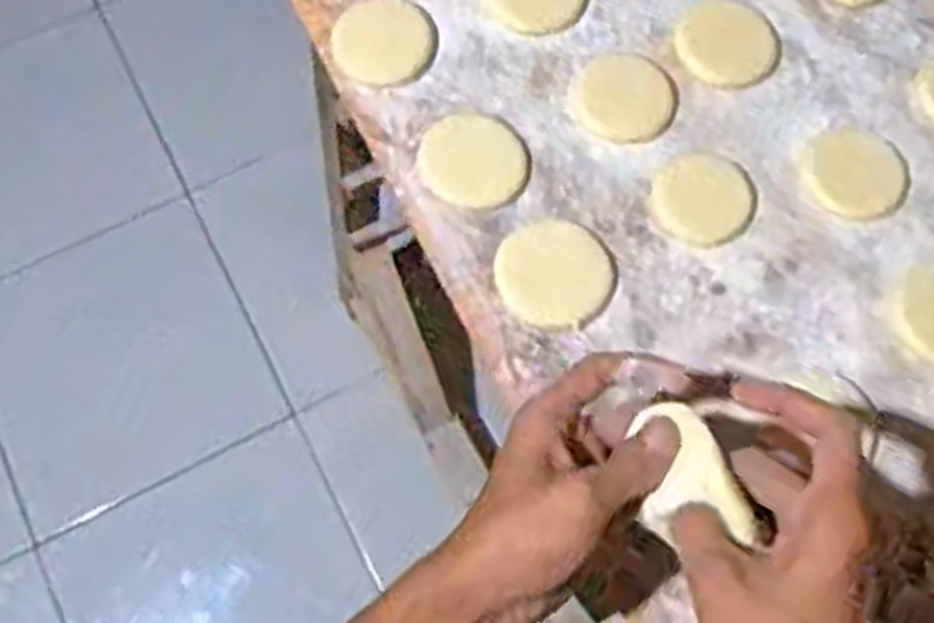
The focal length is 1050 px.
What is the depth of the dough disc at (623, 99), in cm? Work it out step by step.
Edge pixels: (569, 99), (677, 99)
Real size ≈ 7.0 cm
Size in the image = 677 − 569 = 108 px
Depth = focal length × real size / size in the image = 1050 × 7.0 / 108 = 68.1 cm
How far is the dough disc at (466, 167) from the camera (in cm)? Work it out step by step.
Edge pixels: (416, 162), (530, 163)
Real size ≈ 7.1 cm
Size in the image = √((530 − 416)² + (163 − 162)²) = 114 px
Depth = focal length × real size / size in the image = 1050 × 7.1 / 114 = 65.4 cm
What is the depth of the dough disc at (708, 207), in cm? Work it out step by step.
Edge pixels: (647, 203), (757, 203)
Real size ≈ 6.8 cm
Size in the image = 757 − 647 = 110 px
Depth = focal length × real size / size in the image = 1050 × 6.8 / 110 = 64.9 cm
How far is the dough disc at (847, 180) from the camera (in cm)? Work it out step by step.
Edge pixels: (799, 173), (908, 173)
Real size ≈ 6.8 cm
Size in the image = 908 − 799 = 109 px
Depth = focal length × real size / size in the image = 1050 × 6.8 / 109 = 65.5 cm
